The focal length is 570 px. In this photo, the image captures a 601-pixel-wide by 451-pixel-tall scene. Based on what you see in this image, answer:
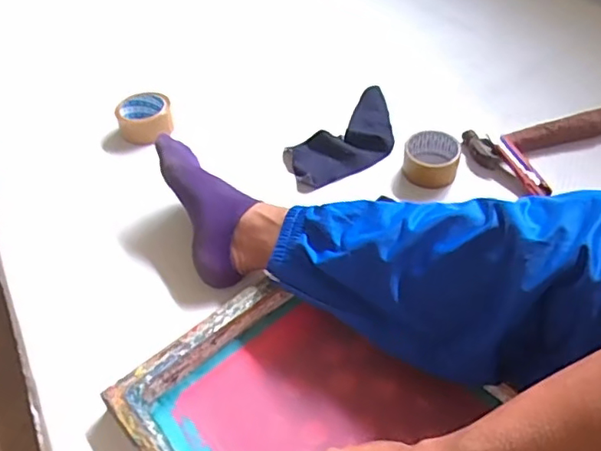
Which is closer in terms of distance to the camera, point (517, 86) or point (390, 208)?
point (390, 208)

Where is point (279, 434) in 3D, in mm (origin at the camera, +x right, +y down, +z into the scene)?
(-23, 229, 619)

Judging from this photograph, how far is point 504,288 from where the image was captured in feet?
1.729

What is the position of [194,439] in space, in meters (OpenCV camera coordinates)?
(-0.116, 0.235, 0.620)

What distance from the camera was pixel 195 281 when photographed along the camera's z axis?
72.6 centimetres

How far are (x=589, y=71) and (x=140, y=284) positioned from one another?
2.782 ft

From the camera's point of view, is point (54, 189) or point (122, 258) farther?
point (54, 189)

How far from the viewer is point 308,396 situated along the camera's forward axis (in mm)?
643

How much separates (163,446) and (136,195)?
40.0cm

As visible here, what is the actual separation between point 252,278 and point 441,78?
22.41 inches

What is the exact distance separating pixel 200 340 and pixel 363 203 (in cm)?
24.7

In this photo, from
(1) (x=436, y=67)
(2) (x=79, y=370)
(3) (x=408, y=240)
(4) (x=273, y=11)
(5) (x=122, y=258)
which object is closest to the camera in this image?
(3) (x=408, y=240)

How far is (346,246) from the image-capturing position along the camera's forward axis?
2.066 feet

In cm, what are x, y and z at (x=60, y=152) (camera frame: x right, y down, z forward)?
(-40.5, -12.4, 95.5)

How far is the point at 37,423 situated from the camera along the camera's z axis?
649mm

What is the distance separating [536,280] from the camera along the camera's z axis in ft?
1.665

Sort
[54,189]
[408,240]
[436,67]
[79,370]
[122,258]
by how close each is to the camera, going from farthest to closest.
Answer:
[436,67], [54,189], [122,258], [79,370], [408,240]

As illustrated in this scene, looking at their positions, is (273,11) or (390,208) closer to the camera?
(390,208)

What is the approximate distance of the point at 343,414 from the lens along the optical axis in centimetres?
62.9

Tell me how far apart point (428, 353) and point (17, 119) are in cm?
83.9

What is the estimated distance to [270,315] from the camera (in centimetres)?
69.7

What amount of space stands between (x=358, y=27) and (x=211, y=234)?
0.603 meters

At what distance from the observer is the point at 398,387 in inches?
25.35
